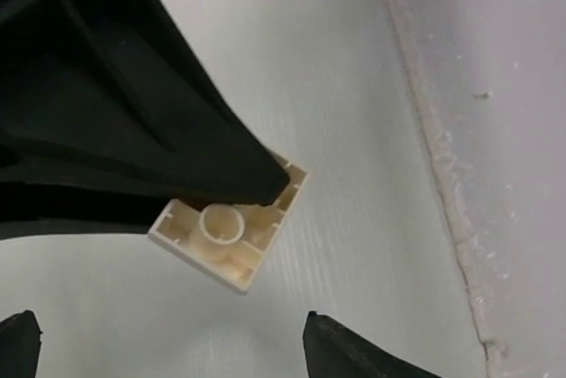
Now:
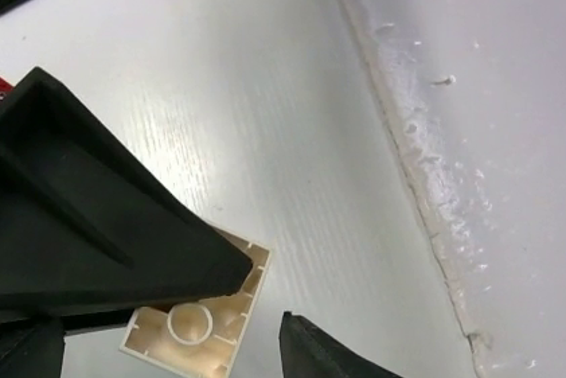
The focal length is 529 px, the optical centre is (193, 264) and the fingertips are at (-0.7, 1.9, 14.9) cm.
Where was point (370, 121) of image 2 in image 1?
[405, 126]
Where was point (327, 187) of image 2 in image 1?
[357, 185]
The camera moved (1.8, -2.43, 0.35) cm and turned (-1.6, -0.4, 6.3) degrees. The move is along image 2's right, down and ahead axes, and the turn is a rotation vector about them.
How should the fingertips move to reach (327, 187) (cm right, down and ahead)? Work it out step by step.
Match in image 1: (357, 185)
Lens distortion: small
Without the rotation = (357, 185) rotated by (1.6, 0.4, -6.3) degrees = (351, 152)
Parallax in y = 152 - 187 = -35 px
Pixels from centre = 152 - 264 = -112 px
Depth = (focal length * move down - pixels from centre * move ahead) / parallax = (529 * (-2.43) - (-112) * 0.35) / (-35) = (-1285.47 - (-39.2)) / (-35) = -1246.27 / (-35) = 35.6 cm
Right of the camera = (x - centre x) * depth / focal length = (327 - 193) * 35.6 / 529 = 9.0 cm
Down from the camera = (y - centre y) * depth / focal length = (187 - 264) * 35.6 / 529 = -5.2 cm
From the fingertips = (right, down, depth) - fingertips = (9.0, -5.2, 35.6) - (-0.7, 1.9, 14.9) = (9.7, -7.1, 20.7) cm
Is that point where the fingertips would close? no
